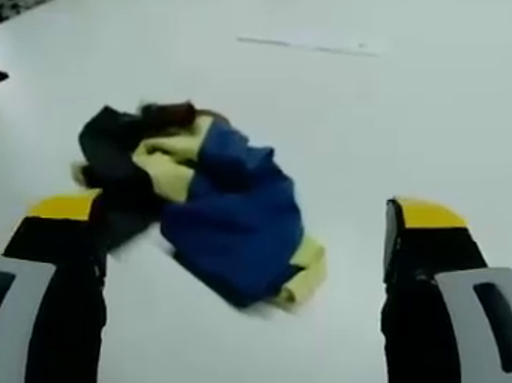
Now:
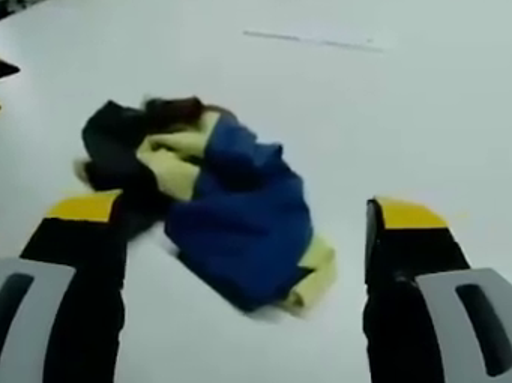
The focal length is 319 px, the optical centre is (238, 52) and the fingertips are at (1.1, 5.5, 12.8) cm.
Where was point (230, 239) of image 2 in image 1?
[222, 238]
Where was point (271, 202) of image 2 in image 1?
[262, 202]
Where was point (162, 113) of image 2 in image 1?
[158, 118]
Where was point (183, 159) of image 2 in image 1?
[179, 163]
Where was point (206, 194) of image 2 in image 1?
[200, 196]
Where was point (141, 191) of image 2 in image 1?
[137, 193]
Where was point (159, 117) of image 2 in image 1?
[155, 122]
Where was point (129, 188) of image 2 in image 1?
[123, 190]
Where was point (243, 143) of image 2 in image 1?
[236, 146]
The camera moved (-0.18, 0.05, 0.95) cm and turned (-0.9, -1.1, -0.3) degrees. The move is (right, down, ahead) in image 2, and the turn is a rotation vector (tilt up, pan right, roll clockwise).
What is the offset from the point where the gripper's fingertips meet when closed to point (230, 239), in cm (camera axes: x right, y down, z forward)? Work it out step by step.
In image 1: (222, 238)
Lens distortion: too large to triangulate
Depth by eye ≈ 21.5 cm
Right of the camera ≈ -0.6 cm
Down from the camera ≈ 14.4 cm
From the fingertips = (right, down, depth) - fingertips = (-0.6, 14.4, 21.5) - (1.1, 5.5, 12.8) = (-1.7, 8.9, 8.7) cm
Would closing now pinch that exact spot? no
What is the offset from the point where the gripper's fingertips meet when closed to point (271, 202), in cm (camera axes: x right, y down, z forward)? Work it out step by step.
In image 1: (262, 202)
Lens distortion: too large to triangulate
Depth by eye ≈ 23.4 cm
Right of the camera ≈ 2.6 cm
Down from the camera ≈ 12.0 cm
From the fingertips = (right, down, depth) - fingertips = (2.6, 12.0, 23.4) - (1.1, 5.5, 12.8) = (1.5, 6.5, 10.6) cm
Would closing now pinch that exact spot? no
